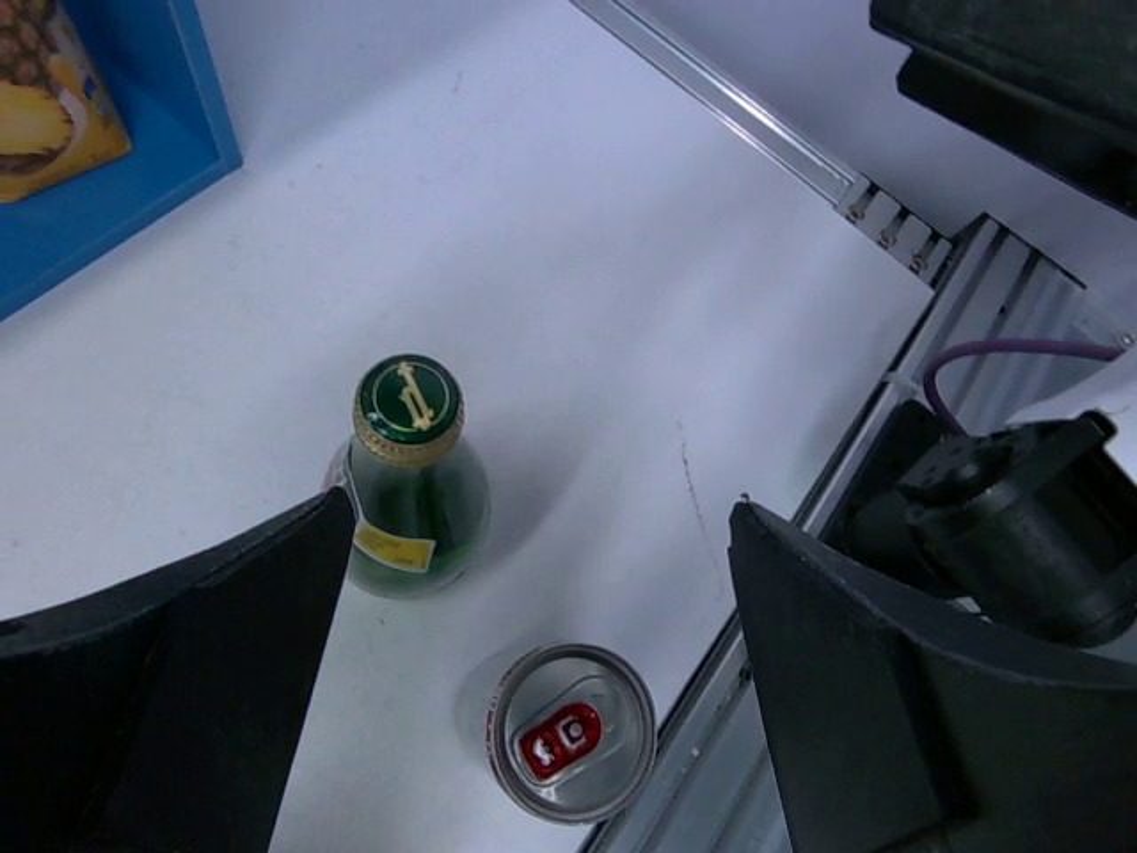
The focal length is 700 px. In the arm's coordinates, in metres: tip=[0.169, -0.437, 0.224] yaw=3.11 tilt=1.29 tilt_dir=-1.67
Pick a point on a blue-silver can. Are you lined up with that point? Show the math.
Blue-silver can: at (572, 733)
Where the gripper would land if lowered vertically: (448, 628)
Error right in the picture ≈ 0.027 m
Error up in the picture ≈ -0.044 m
Picture right, in the arm's axes = (cos(yaw), sin(yaw)) = (cos(3.11), sin(3.11)) = (-1.000, 0.032)
Picture up, in the arm's axes = (-sin(yaw), cos(yaw)) = (-0.032, -1.000)
Move = error right × picture right + error up × picture up = 0.027 × (-1.000, 0.032) + (-0.044) × (-0.032, -1.000) = (-0.026, 0.045) m
Goal = tip + move = (0.169, -0.437) + (-0.026, 0.045) = (0.143, -0.392) m
Length of the move = √((-0.026)² + 0.045²) = 0.052 m
Lined up (within 0.02 m)? 0.052 ≥ 0.02, so no
